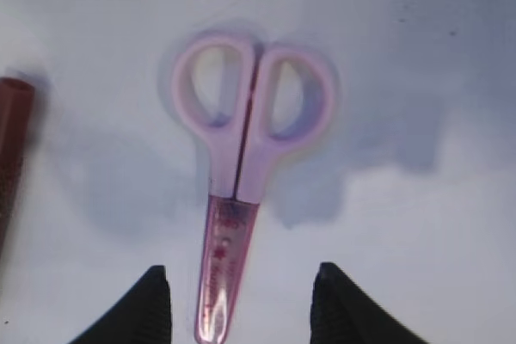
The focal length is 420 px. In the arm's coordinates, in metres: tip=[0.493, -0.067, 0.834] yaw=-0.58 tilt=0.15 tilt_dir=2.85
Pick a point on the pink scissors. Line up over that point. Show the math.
Pink scissors: at (245, 148)
Going straight down, the gripper lands at: (250, 217)
Error right in the image ≈ -0.003 m
Error up in the image ≈ 0.024 m
Image right, in the arm's axes = (cos(yaw), sin(yaw)) = (cos(-0.58), sin(-0.58)) = (0.836, -0.548)
Image up, in the arm's axes = (-sin(yaw), cos(yaw)) = (0.548, 0.836)
Move = error right × image right + error up × image up = -0.003 × (0.836, -0.548) + 0.024 × (0.548, 0.836) = (0.011, 0.022) m
Goal = tip + move = (0.493, -0.067) + (0.011, 0.022) = (0.504, -0.045) m
Distance to move = √(0.011² + 0.022²) = 0.025 m
Lined up already (within 0.02 m)? 0.025 ≥ 0.02, so no
